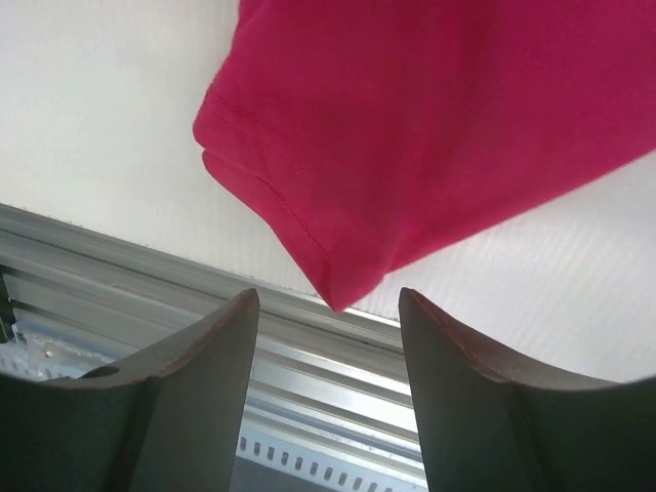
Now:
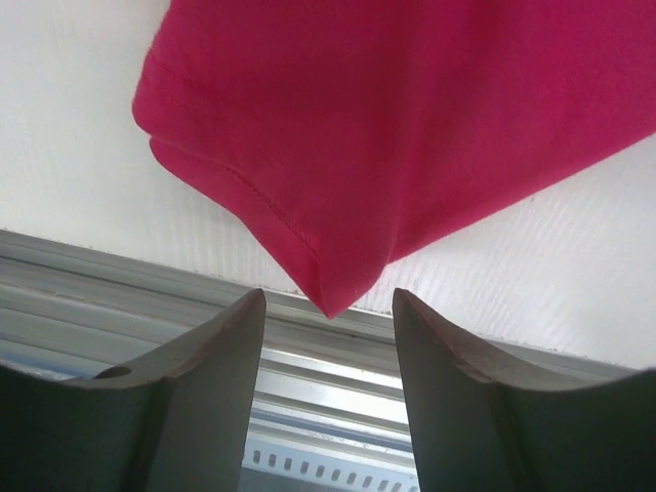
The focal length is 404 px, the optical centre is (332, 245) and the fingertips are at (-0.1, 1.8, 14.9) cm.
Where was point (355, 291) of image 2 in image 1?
[361, 293]
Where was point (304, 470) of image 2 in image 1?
[314, 472]
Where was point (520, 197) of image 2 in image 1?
[508, 218]
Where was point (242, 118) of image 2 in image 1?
[274, 139]
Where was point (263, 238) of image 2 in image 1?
[287, 242]
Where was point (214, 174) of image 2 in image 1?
[250, 184]
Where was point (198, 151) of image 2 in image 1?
[239, 163]
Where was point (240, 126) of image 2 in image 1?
[272, 145]
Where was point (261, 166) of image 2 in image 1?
[289, 180]
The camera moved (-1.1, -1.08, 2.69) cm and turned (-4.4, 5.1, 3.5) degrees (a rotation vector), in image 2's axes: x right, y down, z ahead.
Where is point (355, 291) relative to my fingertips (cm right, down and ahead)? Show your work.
In image 1: (361, 293)
Lens distortion: small
With the camera's turn undone = (361, 293) rotated by (4.4, -5.1, -3.5) degrees = (327, 261)
Parallax in y = 261 - 291 = -30 px
Pixels from centre = 261 - 245 = 16 px
Depth = (focal length * move down - pixels from centre * move ahead) / parallax = (404 * (-1.08) - 16 * 2.69) / (-30) = (-436.32 - 43.04) / (-30) = -479.36 / (-30) = 16.0 cm
Right of the camera = (x - centre x) * depth / focal length = (355 - 332) * 16.0 / 404 = 0.9 cm
Down from the camera = (y - centre y) * depth / focal length = (291 - 245) * 16.0 / 404 = 1.8 cm
Offset = (right, down, depth) - fingertips = (0.9, 1.8, 16.0) - (-0.1, 1.8, 14.9) = (1.0, 0.0, 1.1) cm
Is that point where the fingertips would close? maybe
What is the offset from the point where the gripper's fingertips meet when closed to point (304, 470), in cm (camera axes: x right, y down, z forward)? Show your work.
In image 1: (314, 472)
Lens distortion: small
With the camera's turn undone = (314, 472) rotated by (4.4, -5.1, -3.5) degrees = (292, 436)
Parallax in y = 436 - 470 = -34 px
Pixels from centre = 436 - 245 = 191 px
Depth = (focal length * move down - pixels from centre * move ahead) / parallax = (404 * (-1.08) - 191 * 2.69) / (-34) = (-436.32 - 513.79) / (-34) = -950.11 / (-34) = 27.9 cm
Right of the camera ~ -2.0 cm
Down from the camera ~ 15.8 cm
Offset = (right, down, depth) - fingertips = (-2.0, 15.8, 27.9) - (-0.1, 1.8, 14.9) = (-1.9, 14.0, 13.0) cm
Is that point where the fingertips would close? no
